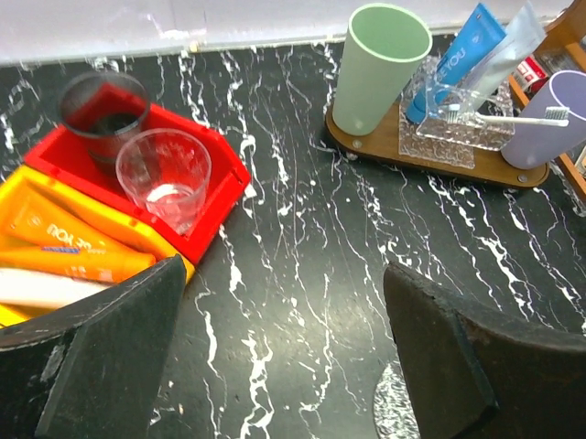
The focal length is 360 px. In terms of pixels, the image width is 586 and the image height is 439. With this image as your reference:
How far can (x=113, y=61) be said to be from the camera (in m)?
0.50

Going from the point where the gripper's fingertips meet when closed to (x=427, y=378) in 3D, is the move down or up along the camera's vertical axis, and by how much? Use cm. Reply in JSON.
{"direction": "down", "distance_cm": 2.6}

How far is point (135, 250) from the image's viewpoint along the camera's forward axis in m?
0.34

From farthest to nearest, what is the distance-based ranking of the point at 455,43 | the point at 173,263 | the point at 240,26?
1. the point at 240,26
2. the point at 455,43
3. the point at 173,263

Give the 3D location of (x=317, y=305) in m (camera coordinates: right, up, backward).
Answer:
(0.033, -0.089, -0.384)

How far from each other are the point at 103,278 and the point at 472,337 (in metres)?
0.31

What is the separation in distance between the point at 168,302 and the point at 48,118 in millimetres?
438

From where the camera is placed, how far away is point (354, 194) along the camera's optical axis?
452 millimetres

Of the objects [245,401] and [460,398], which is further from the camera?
[245,401]

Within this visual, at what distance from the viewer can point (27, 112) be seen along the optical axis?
447 mm

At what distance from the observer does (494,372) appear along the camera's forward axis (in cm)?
6.9

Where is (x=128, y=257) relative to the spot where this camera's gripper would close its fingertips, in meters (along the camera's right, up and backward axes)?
(-0.136, -0.012, -0.164)

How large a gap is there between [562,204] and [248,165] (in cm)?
42.9

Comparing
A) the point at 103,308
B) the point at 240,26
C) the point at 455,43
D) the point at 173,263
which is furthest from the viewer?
the point at 240,26

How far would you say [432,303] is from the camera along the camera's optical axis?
0.10m

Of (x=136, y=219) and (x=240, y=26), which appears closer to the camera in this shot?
(x=136, y=219)

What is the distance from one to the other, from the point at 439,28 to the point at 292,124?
0.37 metres

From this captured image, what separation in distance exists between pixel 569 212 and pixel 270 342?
43.6cm

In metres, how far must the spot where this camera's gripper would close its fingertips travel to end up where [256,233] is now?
0.27

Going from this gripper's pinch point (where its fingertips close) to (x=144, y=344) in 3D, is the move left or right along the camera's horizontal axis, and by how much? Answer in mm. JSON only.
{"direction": "left", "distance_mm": 42}

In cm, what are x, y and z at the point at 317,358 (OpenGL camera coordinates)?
(3.1, -13.8, -36.0)

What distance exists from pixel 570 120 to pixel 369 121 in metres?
0.21

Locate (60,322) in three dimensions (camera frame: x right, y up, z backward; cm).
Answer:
(-5.1, -2.3, -8.1)

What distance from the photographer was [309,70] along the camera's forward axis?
1.773 feet

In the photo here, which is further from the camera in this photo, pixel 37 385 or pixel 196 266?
pixel 196 266

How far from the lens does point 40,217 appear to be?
329mm

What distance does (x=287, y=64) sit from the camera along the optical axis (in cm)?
54.1
